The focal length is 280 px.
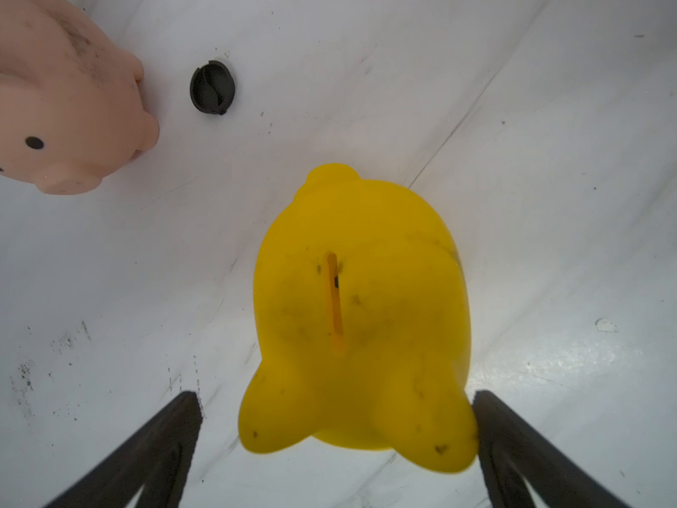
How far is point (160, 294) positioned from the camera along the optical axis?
0.236 meters

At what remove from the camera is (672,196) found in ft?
0.490

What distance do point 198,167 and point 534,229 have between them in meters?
0.234

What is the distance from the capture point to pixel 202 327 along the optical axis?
22.7 centimetres

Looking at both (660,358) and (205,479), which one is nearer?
(660,358)

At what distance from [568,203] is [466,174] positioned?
57mm

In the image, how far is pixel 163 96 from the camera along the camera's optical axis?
22.3cm

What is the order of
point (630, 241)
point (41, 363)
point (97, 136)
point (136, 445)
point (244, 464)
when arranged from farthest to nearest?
point (41, 363) → point (244, 464) → point (97, 136) → point (630, 241) → point (136, 445)

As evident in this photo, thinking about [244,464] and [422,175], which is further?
[244,464]

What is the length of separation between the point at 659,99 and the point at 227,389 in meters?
0.318

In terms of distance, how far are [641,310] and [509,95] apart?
13.3 cm

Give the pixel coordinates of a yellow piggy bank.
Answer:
(364, 308)

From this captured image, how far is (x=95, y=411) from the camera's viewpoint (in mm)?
263

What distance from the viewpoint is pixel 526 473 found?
7.2 centimetres

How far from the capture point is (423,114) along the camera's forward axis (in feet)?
0.579

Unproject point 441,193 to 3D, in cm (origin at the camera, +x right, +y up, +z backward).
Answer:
(6.4, 3.5, -17.7)

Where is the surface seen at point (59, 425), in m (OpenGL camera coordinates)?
(-0.271, -0.155, -0.277)

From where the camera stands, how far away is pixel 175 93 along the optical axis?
0.723ft
